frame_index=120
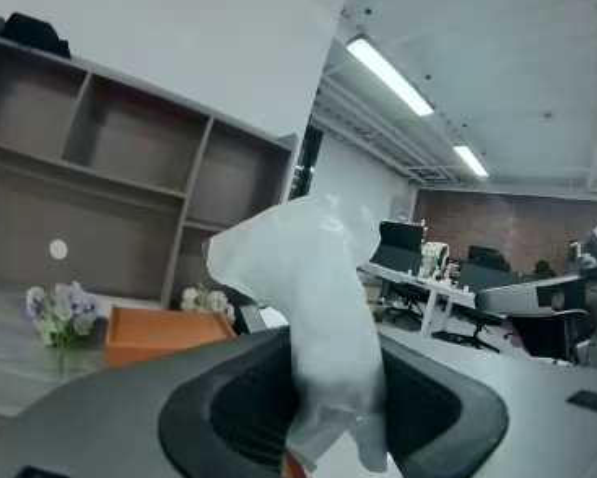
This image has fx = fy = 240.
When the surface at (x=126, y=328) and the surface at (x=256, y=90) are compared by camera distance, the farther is the surface at (x=256, y=90).
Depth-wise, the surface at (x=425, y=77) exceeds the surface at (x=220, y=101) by 1.37 meters.
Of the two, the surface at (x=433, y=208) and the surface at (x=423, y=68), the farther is the surface at (x=433, y=208).
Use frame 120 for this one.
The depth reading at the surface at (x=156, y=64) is 0.54 meters.
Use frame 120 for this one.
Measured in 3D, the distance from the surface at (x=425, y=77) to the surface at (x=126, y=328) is 3.01 meters.
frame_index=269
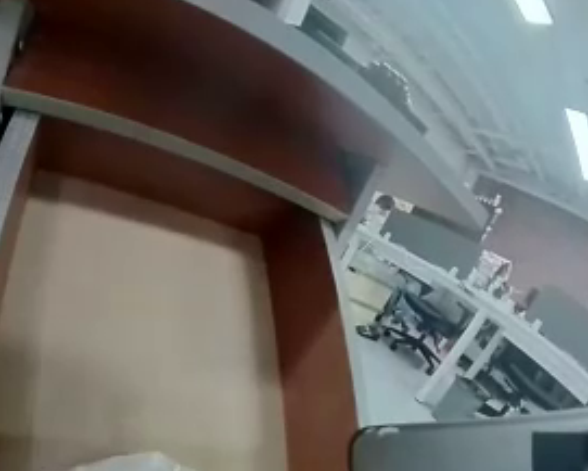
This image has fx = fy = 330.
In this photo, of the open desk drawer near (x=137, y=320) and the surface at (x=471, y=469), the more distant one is the open desk drawer near (x=137, y=320).
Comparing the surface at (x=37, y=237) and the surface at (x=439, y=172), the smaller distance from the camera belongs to the surface at (x=37, y=237).
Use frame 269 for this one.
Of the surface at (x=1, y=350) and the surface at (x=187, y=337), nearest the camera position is the surface at (x=1, y=350).
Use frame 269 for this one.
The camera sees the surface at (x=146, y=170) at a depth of 0.19 meters.
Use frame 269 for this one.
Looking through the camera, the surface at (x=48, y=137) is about 0.15 meters away.
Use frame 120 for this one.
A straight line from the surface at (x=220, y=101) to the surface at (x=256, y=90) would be 0.13 meters long.
